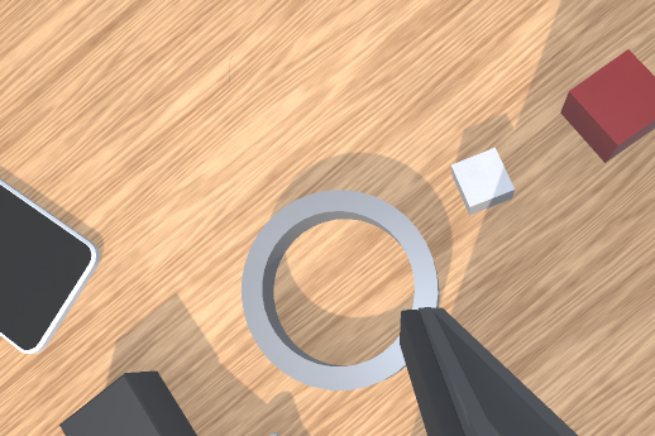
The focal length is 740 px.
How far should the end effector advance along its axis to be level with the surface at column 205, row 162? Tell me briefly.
32.0cm ahead.
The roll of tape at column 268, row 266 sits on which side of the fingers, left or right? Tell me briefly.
Easy: right.
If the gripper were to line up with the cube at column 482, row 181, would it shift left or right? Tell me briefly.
The cube at column 482, row 181? right.
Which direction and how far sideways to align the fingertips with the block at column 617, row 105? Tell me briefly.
Roughly 18.2cm right for the block at column 617, row 105.
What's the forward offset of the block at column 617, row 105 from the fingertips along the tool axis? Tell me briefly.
Looks like 25.0cm.
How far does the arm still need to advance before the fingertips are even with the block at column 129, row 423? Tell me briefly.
Roughly 21.2cm ahead of the tips.
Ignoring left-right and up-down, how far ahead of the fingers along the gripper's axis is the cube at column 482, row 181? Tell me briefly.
Approx. 25.5cm.
